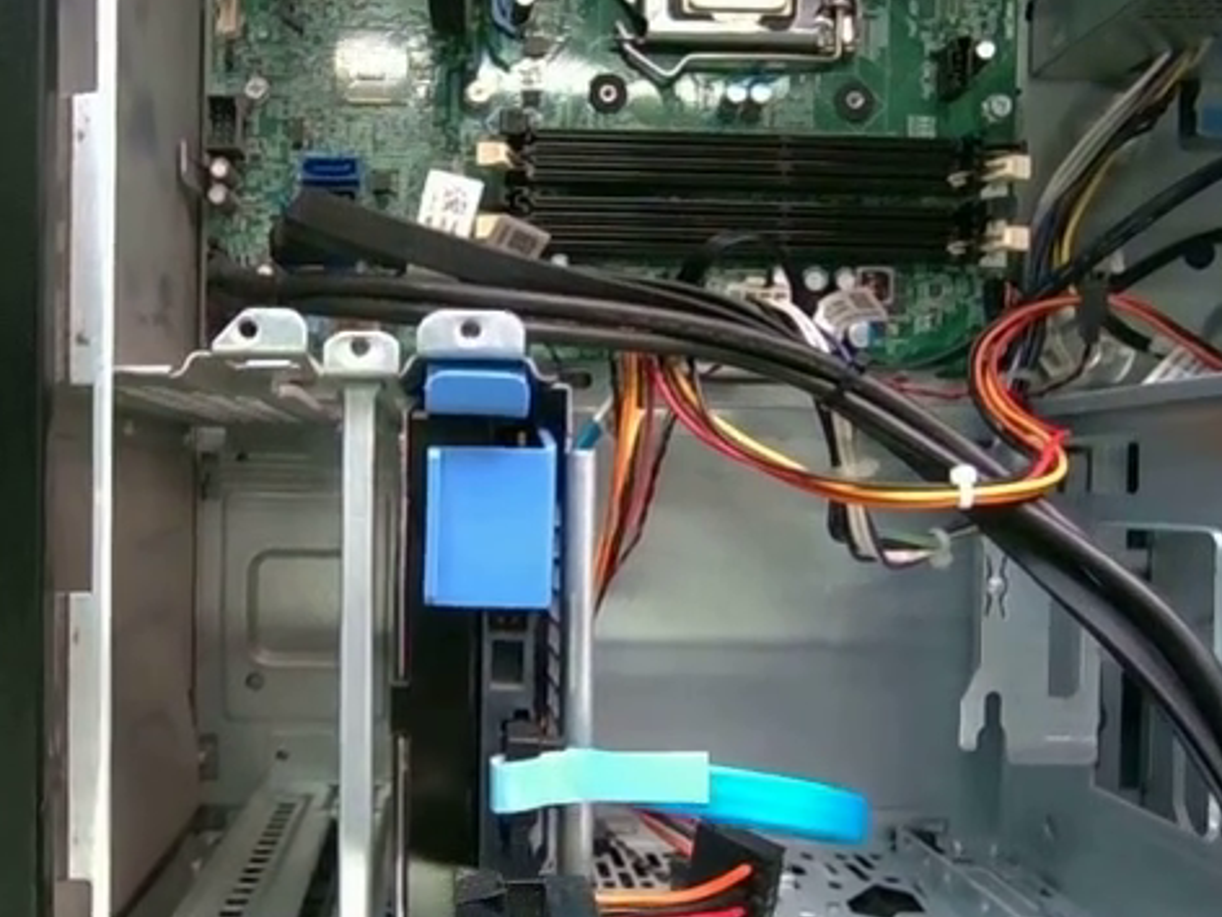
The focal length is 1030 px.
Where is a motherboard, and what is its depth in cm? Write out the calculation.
Position in the image: (638, 68)
Endpoints: (211, 121), (1018, 121)
Span in pixels = 1018 - 211 = 807 px
Actual span ≈ 24.3 cm
Depth = focal length * actual span / span in pixels = 1030 * 24.3 / 807 = 31.0 cm
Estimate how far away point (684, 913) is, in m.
0.18
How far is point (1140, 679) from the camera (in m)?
0.21
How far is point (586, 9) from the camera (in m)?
0.31
